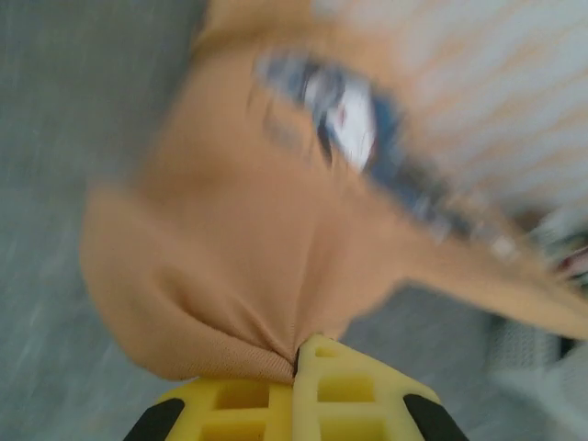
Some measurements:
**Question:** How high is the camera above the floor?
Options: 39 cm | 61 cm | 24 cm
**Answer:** 39 cm

